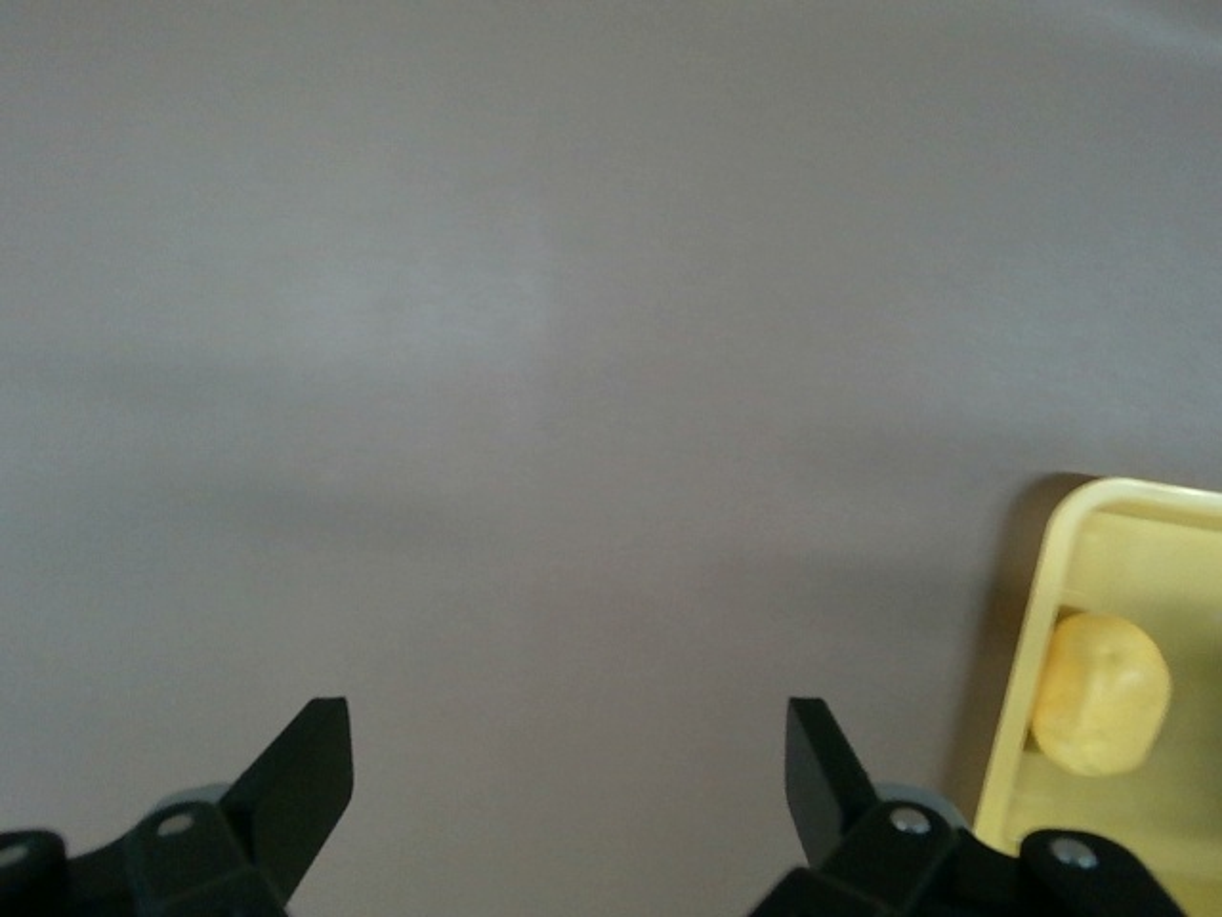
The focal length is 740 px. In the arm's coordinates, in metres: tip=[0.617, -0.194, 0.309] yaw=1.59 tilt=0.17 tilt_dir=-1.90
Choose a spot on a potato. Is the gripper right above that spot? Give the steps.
Potato: pixel (1104, 682)
Where the gripper would land: (681, 550)
Offset right in the image ≈ 0.238 m
Offset up in the image ≈ -0.070 m
Image right, in the arm's axes = (cos(yaw), sin(yaw)) = (cos(1.59), sin(1.59)) = (-0.019, 1.000)
Image up, in the arm's axes = (-sin(yaw), cos(yaw)) = (-1.000, -0.019)
Move = offset right × image right + offset up × image up = 0.238 × (-0.019, 1.000) + (-0.070) × (-1.000, -0.019) = (0.065, 0.239) m
Goal = tip + move = (0.617, -0.194) + (0.065, 0.239) = (0.682, 0.045) m
Length of the move = √(0.065² + 0.239²) = 0.248 m
Lined up (within 0.02 m)? 0.248 ≥ 0.02, so no
